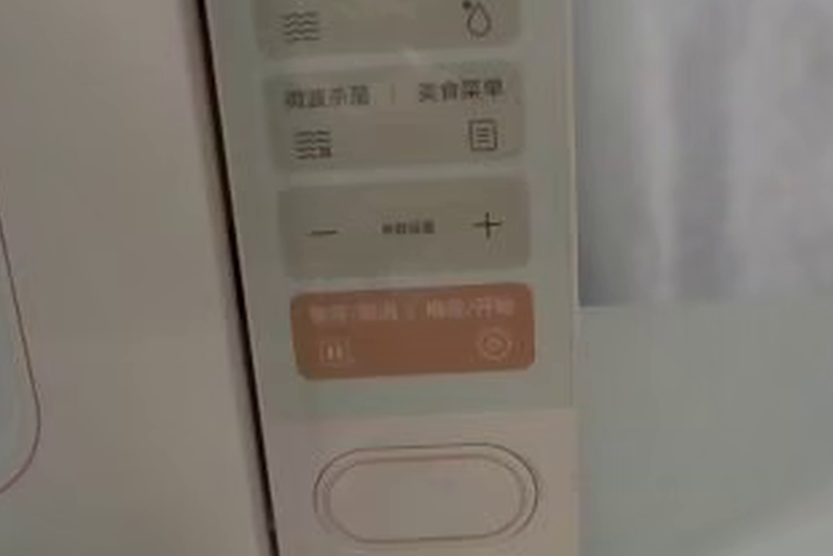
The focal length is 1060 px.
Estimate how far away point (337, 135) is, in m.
0.24
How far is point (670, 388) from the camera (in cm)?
41.4
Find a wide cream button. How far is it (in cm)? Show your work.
Pixel: (428, 498)
Edges: (320, 499), (533, 492)
Size in pixels = √((533 - 320)² + (499 - 492)²) = 213 px
Actual size ≈ 5.5 cm
Distance from the camera = focal length × actual size / size in pixels = 1060 × 5.5 / 213 = 27.4 cm
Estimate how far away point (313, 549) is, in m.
0.28
